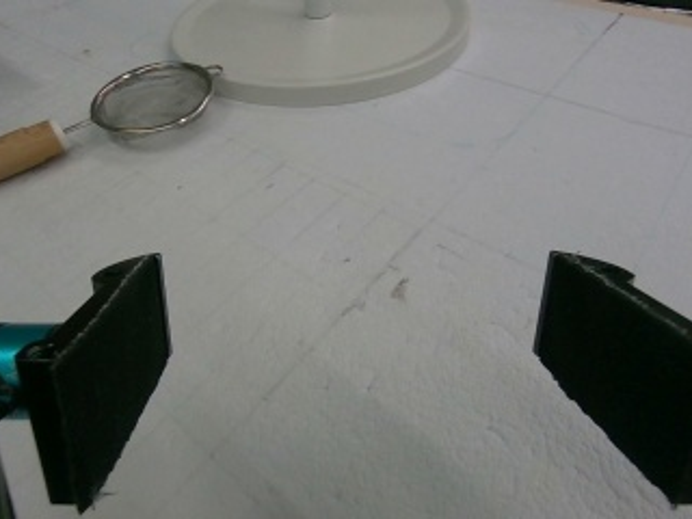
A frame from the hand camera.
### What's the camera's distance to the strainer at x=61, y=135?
9.2 inches

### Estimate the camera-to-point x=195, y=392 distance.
5.9 inches

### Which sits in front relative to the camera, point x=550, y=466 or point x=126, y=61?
point x=550, y=466

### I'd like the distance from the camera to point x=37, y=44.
13.5 inches

